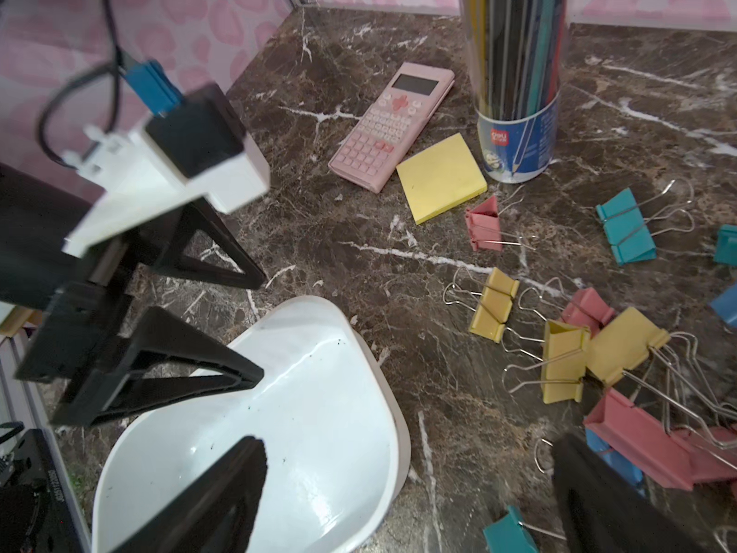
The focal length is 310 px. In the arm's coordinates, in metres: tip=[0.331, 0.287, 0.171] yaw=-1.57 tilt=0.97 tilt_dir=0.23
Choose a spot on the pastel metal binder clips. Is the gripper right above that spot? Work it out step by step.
Pastel metal binder clips: pixel (567, 354)
Where the gripper would land: (471, 449)
Offset right in the image ≈ 0.071 m
Offset up in the image ≈ 0.053 m
Image right, in the arm's axes = (cos(yaw), sin(yaw)) = (cos(-1.57), sin(-1.57)) = (0.001, -1.000)
Image up, in the arm's axes = (-sin(yaw), cos(yaw)) = (1.000, 0.001)
Move = offset right × image right + offset up × image up = 0.071 × (0.001, -1.000) + 0.053 × (1.000, 0.001) = (0.053, -0.071) m
Goal = tip + move = (0.331, 0.287) + (0.053, -0.071) = (0.384, 0.216) m
Length of the move = √(0.053² + (-0.071)²) = 0.089 m
Lined up (within 0.02 m)? 0.089 ≥ 0.02, so no
